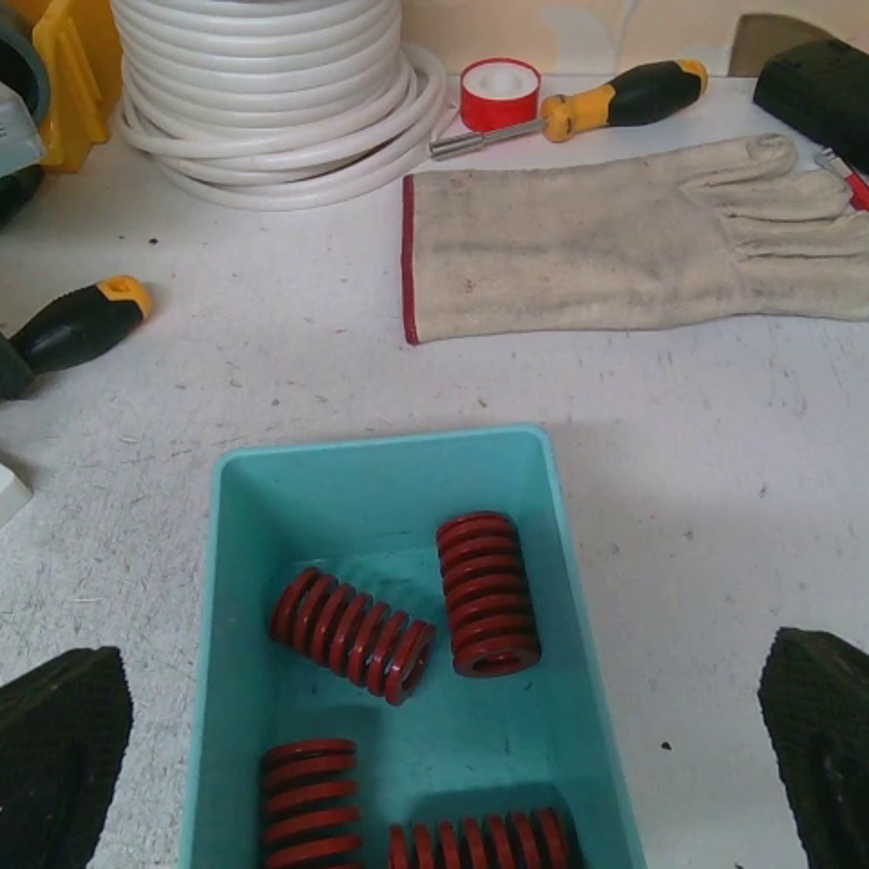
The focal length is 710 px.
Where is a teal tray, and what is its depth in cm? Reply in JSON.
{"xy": [477, 746], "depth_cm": 23.7}
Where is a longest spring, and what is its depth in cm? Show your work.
Pixel: (516, 840)
Endpoints: (390, 838), (567, 838)
Size in the image = 567 - 390 = 177 px
True size ≈ 5.1 cm
Distance from the camera = focal length · true size / size in the image = 710 · 5.1 / 177 = 20.5 cm
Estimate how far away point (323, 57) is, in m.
0.36
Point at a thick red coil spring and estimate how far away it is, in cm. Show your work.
Pixel: (335, 625)
Endpoints: (281, 599), (425, 671)
Size in the image = √((425 - 281)² + (671 - 599)²) = 161 px
True size ≈ 5.5 cm
Distance from the camera = focal length · true size / size in the image = 710 · 5.5 / 161 = 24.3 cm
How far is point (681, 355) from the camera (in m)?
0.34
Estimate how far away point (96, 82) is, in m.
0.42
